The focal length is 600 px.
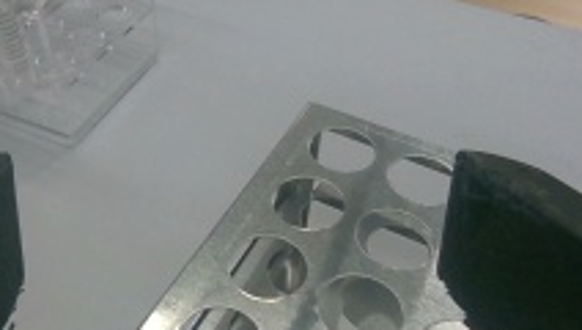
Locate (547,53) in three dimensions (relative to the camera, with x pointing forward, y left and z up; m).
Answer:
(0.354, -0.136, 0.060)

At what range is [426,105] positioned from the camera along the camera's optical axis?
1.029 feet

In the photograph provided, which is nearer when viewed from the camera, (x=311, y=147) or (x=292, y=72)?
(x=311, y=147)

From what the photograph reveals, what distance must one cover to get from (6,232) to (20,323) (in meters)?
0.136

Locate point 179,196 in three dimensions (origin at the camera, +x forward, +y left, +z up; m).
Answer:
(0.255, 0.048, -0.014)

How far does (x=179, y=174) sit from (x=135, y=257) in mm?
48

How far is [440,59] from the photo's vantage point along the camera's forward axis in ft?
1.130

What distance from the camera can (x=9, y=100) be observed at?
0.879 feet

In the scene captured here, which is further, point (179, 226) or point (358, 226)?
point (179, 226)

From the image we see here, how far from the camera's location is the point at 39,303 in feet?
0.684

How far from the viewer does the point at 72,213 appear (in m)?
0.241

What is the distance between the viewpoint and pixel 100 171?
0.851 feet

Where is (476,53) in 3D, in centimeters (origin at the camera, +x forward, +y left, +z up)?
(35.0, -9.8, 6.0)

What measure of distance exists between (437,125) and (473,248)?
211mm

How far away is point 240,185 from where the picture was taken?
0.862 feet

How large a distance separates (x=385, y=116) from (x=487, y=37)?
98 millimetres

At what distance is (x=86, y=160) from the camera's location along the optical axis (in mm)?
264

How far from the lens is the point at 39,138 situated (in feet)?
0.889

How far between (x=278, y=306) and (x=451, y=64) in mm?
239

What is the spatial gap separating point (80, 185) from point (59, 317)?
6.7cm

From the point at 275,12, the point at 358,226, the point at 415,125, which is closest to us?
the point at 358,226

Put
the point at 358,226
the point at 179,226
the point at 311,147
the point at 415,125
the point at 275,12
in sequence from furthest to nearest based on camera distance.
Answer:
the point at 275,12
the point at 415,125
the point at 179,226
the point at 311,147
the point at 358,226

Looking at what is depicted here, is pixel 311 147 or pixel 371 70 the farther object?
pixel 371 70
